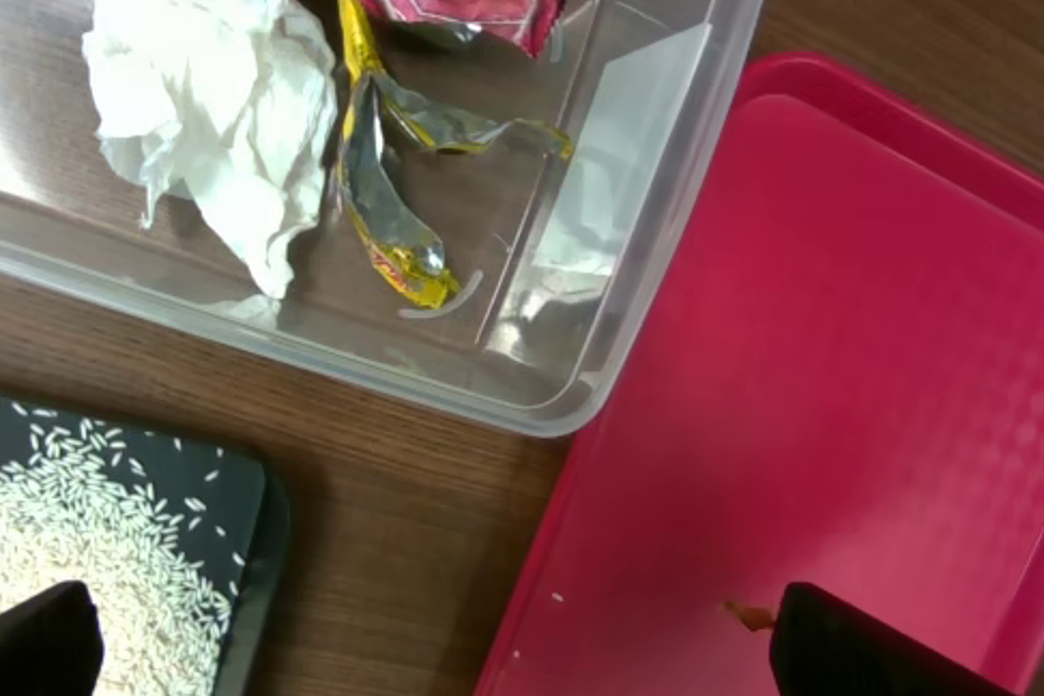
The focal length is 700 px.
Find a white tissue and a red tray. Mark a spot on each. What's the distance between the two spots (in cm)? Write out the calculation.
White tissue: at (209, 56), depth ≈ 22.5 cm
Red tray: at (858, 432), depth ≈ 33.8 cm
Difference across the image ≈ 30.9 cm
Depth difference = 33.8 - 22.5 = 11.3 cm
Total distance = sqrt(difference across the image^2 + depth difference^2) = sqrt(30.9^2 + 11.3^2) = 32.9 cm
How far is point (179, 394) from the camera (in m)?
0.27
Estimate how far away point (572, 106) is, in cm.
28.5
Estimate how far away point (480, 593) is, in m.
0.31
